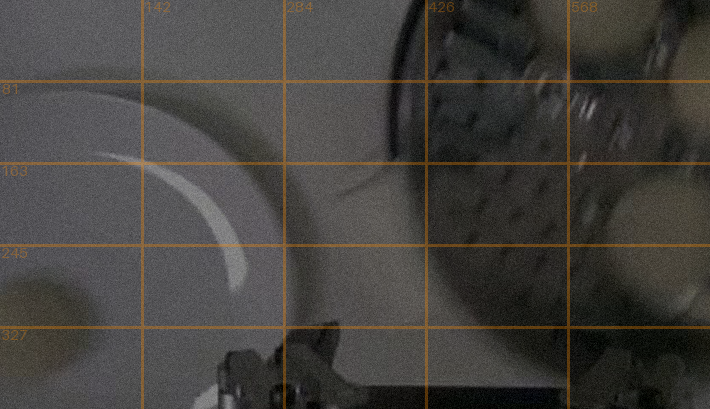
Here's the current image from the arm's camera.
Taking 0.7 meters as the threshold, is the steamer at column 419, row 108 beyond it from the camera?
no
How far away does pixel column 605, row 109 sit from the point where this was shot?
Roughly 0.336 meters from the viewpoint.
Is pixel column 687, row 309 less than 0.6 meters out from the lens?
yes
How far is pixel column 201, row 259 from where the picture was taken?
I'd estimate 0.489 meters.
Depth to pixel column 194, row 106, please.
Approximately 0.466 meters.
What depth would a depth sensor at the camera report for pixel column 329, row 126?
0.475 meters, roughly.
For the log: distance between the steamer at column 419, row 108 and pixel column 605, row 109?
roughly 0.119 meters
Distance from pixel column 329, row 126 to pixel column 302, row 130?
I get 0.023 meters.
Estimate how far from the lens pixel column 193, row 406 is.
Somewhere near 0.519 meters.
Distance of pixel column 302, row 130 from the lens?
Looks like 0.474 meters.
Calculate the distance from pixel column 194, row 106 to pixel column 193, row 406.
I get 0.265 meters.
